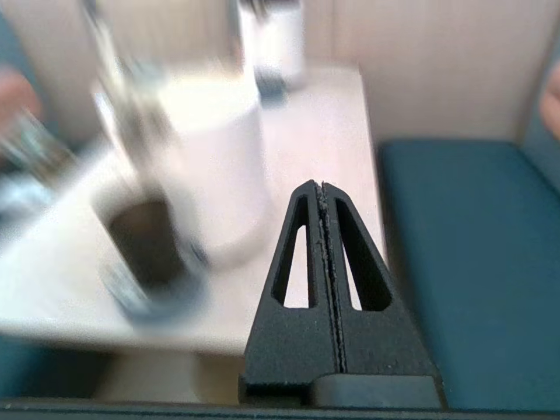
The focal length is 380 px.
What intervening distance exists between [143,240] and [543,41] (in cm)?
144.4

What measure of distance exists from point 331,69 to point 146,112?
0.998m

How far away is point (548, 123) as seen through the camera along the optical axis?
1.192 m

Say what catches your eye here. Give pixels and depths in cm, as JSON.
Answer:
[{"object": "cup", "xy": [145, 244], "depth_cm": 42.4}]

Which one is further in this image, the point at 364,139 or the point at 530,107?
the point at 530,107

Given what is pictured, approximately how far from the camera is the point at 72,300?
0.531m

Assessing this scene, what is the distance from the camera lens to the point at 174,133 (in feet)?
1.440

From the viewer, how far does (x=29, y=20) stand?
144.7 cm

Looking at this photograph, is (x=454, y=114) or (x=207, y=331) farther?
(x=454, y=114)

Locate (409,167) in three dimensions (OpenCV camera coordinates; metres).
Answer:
(0.458, -0.151, 1.326)

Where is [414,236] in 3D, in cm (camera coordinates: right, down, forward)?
(37.4, 7.4, 104.6)

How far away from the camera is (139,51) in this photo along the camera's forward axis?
148.0 cm

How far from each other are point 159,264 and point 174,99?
0.191 metres

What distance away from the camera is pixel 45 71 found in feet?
5.137

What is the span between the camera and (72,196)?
29.53 inches

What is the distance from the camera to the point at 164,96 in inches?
16.82

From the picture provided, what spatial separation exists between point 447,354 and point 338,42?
1.049 meters

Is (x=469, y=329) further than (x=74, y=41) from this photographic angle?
No
